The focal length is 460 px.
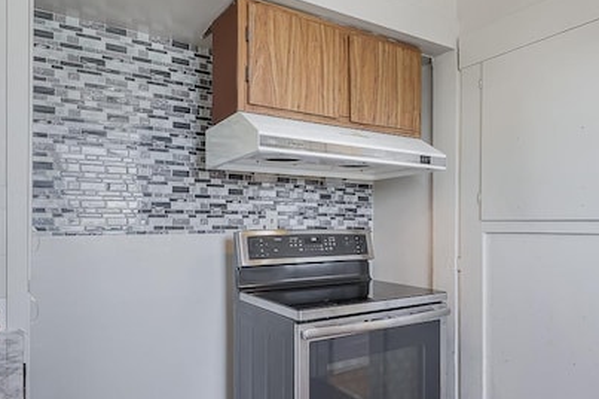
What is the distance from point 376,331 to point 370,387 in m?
0.23

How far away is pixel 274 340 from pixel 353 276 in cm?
69

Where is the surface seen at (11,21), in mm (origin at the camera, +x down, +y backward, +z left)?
(-503, -1479, 812)

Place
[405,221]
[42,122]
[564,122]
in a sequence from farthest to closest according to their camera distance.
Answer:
[405,221] → [42,122] → [564,122]

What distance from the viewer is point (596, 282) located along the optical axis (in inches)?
62.3

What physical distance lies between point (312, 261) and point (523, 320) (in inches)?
39.5

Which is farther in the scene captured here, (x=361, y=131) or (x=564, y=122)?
(x=361, y=131)

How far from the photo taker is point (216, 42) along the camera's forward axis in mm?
2131

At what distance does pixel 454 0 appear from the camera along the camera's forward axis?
2.29 m

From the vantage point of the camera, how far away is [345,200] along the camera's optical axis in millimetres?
2721

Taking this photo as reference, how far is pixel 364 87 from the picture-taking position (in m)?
2.10

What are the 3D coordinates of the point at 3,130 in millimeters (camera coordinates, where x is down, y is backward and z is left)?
(-191, -1458, 832)

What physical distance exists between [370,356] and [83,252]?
4.19ft

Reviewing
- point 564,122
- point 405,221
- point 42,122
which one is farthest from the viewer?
point 405,221

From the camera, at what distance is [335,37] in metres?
2.04

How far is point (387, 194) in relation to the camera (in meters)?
2.69

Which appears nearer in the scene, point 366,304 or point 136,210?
point 366,304

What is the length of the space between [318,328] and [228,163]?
82 cm

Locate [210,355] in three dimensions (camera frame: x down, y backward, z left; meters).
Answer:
(0.77, -2.29, 0.43)

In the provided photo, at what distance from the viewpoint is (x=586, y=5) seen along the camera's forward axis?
1670 millimetres

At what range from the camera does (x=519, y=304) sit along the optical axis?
73.2 inches

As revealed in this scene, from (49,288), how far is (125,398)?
1.90 ft
